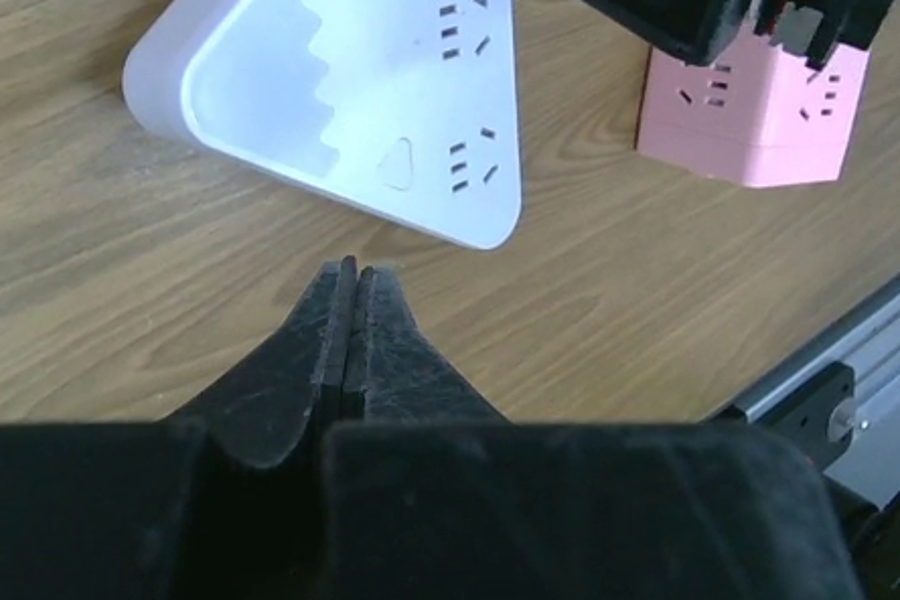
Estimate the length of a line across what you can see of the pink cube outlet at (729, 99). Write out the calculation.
True size ≈ 8.0 cm
Endpoints: (645, 78), (852, 130)
Size in the image = √((852 - 645)² + (130 - 78)²) = 213 px
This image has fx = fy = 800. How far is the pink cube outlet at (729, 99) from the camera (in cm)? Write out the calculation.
Depth = focal length · true size / size in the image = 800 · 8.0 / 213 = 30.0 cm
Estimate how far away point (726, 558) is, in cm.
3.1
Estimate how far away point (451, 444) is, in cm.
3.4
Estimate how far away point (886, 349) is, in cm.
50.5
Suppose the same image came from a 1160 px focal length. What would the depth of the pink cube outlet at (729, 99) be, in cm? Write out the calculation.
Depth = focal length · true size / size in the image = 1160 · 8.0 / 213 = 43.6 cm
